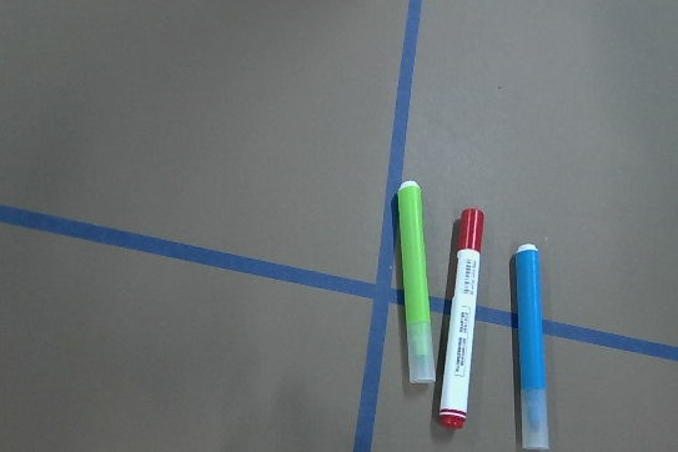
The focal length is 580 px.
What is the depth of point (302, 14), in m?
0.427
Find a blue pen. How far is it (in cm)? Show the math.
Position in the image: (530, 297)
Edge pixels: (527, 244), (535, 448)
Span in pixels = sqrt((535 - 527)^2 + (448 - 244)^2) = 204 px
Real span: about 13.1 cm
Distance from the camera = focal length * real span / span in pixels = 580 * 13.1 / 204 = 37.2 cm
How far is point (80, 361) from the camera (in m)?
0.308
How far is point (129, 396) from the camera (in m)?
0.307
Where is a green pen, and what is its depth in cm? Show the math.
Position in the image: (410, 197)
Edge pixels: (407, 181), (423, 383)
Span in pixels = sqrt((423 - 407)^2 + (383 - 181)^2) = 203 px
Real span: about 13.3 cm
Distance from the camera = focal length * real span / span in pixels = 580 * 13.3 / 203 = 38.0 cm
